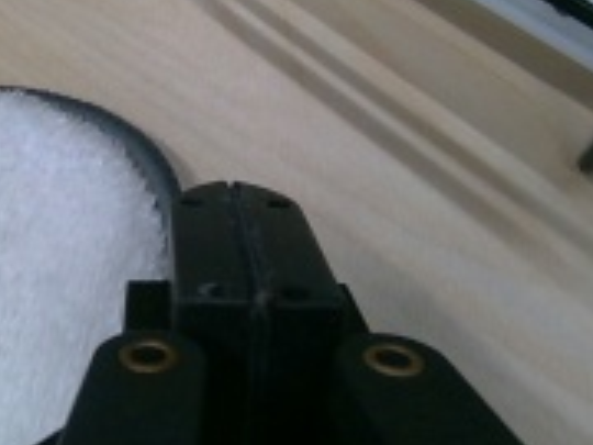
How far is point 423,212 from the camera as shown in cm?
14.4

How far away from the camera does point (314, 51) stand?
6.21 inches

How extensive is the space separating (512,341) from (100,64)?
101mm

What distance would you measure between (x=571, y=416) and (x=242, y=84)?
0.286ft

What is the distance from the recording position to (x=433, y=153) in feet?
0.488

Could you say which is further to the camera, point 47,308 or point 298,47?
point 298,47

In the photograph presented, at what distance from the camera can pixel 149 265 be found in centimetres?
12.4

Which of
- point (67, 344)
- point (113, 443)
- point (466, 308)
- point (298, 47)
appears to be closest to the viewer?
point (113, 443)

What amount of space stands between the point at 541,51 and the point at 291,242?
0.306 feet

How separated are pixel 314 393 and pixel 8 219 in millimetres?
88

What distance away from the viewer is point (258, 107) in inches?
5.99

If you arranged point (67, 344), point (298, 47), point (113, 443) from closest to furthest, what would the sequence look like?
point (113, 443)
point (67, 344)
point (298, 47)

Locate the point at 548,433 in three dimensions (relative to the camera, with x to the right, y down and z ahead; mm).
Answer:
(41, 35, 130)

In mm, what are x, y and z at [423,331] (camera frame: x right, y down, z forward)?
(22, 19, 136)

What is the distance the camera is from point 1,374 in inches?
4.61

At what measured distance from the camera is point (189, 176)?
14.6 cm

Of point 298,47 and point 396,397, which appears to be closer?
point 396,397

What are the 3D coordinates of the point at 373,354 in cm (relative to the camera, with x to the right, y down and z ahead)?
(0.7, 1.3, 7.5)

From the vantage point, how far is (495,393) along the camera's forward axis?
0.132 meters

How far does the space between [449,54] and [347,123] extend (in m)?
0.027

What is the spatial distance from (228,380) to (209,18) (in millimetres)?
105

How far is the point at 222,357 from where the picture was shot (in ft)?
0.252

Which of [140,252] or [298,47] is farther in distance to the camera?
[298,47]
